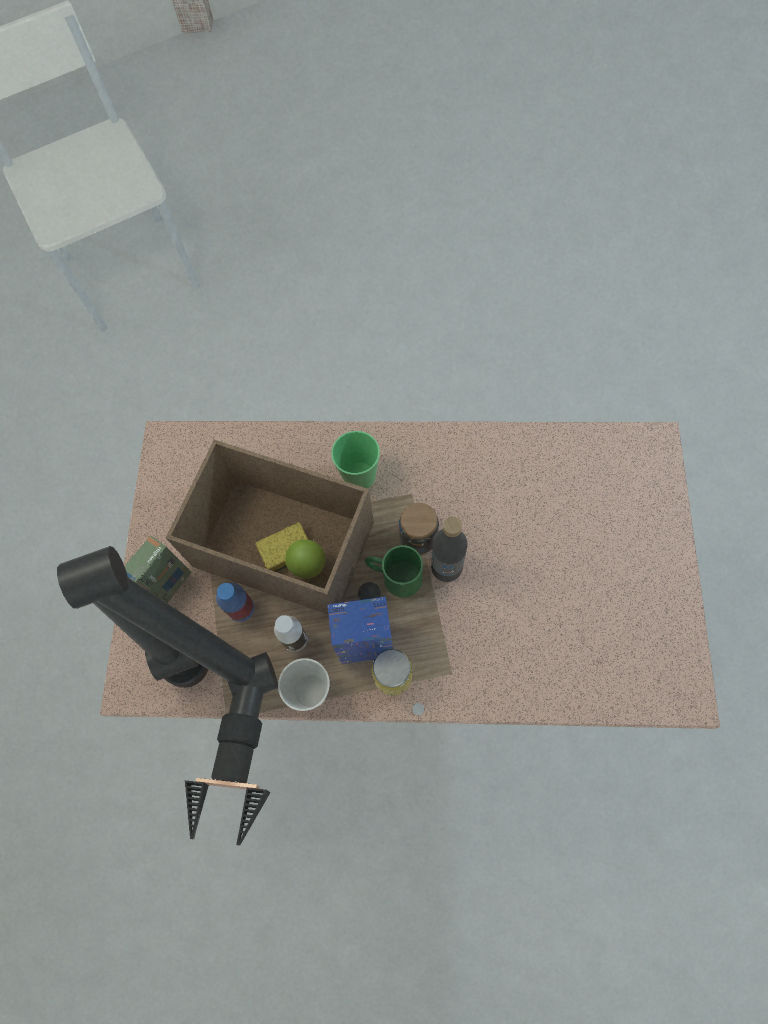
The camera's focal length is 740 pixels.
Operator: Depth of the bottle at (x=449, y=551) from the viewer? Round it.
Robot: About 125 cm
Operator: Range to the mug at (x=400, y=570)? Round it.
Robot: About 140 cm
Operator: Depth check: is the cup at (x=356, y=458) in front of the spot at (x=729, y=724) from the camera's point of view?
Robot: Yes
